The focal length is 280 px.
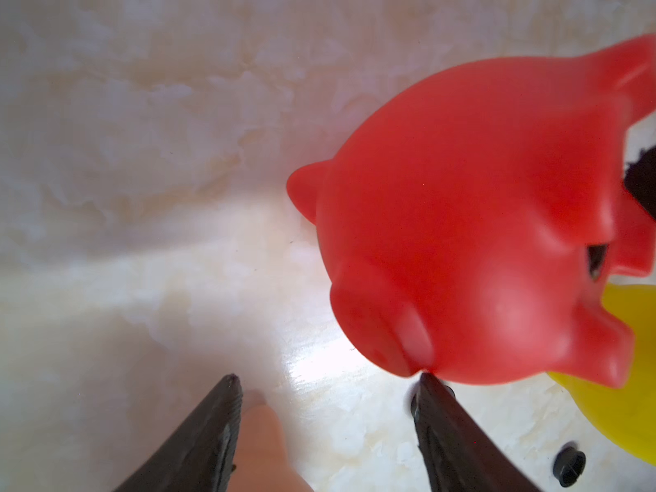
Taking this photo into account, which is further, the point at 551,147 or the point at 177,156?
the point at 177,156

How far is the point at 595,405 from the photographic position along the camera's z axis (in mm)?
209

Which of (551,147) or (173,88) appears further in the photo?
(173,88)

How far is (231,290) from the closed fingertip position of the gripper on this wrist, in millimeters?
73

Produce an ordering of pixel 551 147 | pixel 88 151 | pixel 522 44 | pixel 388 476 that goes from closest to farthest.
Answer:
pixel 551 147 → pixel 88 151 → pixel 522 44 → pixel 388 476

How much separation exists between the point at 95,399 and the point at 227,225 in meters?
0.099

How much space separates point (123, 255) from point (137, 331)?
3.5cm

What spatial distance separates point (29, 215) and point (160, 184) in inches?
1.94

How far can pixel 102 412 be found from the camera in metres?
0.135

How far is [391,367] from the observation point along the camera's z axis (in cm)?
9.1

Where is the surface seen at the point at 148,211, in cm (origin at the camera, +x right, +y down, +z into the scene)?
(-8.2, -1.5, 12.4)

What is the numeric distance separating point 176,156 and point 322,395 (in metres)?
0.151

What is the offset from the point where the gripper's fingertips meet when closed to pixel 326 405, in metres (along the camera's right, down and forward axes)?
(-0.001, 0.047, 0.081)

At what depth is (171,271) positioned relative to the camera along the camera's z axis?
133 millimetres

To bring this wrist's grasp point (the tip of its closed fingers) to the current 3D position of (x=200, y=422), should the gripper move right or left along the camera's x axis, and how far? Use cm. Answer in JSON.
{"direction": "left", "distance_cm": 3.3}

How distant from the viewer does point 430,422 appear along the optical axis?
0.276 feet

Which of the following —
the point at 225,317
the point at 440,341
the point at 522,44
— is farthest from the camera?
the point at 522,44

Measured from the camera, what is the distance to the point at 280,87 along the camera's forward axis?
13.2cm

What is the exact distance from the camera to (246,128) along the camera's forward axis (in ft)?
0.430

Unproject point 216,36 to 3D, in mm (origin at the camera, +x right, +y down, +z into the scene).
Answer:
(-50, -88, 120)

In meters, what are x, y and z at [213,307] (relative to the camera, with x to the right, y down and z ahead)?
(-0.059, 0.029, 0.143)

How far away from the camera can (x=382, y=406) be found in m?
0.194

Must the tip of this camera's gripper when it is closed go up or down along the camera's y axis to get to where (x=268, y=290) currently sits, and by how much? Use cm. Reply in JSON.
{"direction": "up", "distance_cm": 2.5}

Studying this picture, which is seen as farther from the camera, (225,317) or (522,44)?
(522,44)

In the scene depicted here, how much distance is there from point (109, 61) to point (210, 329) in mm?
120

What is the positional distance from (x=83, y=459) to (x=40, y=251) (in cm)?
9.7

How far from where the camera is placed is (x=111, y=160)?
11.6 centimetres
